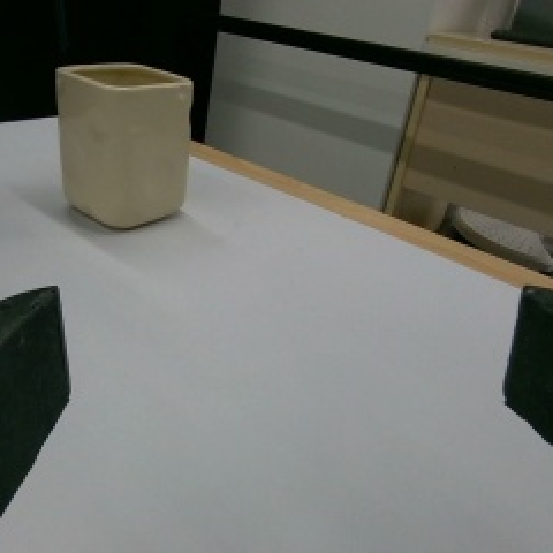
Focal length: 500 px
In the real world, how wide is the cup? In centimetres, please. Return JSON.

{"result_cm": 10}

